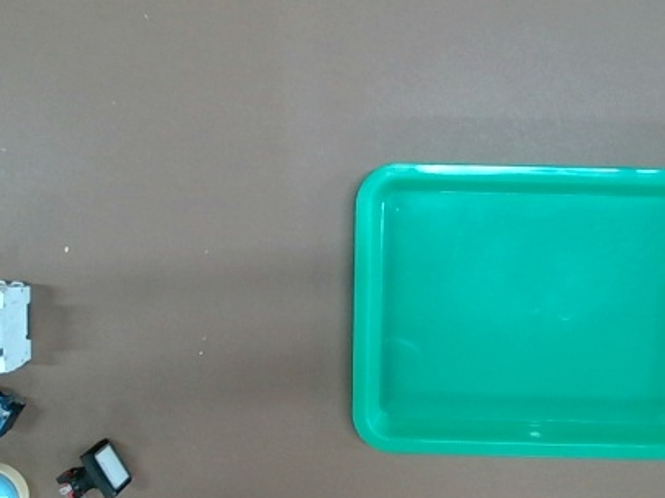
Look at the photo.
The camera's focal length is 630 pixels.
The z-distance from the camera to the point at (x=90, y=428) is 63cm.
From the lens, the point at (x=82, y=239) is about 61cm away.
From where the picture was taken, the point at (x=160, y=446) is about 62cm away.
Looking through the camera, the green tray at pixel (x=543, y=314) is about 57cm away.
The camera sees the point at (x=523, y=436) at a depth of 57cm.
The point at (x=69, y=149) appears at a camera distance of 60cm.
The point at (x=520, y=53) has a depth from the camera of 55cm.
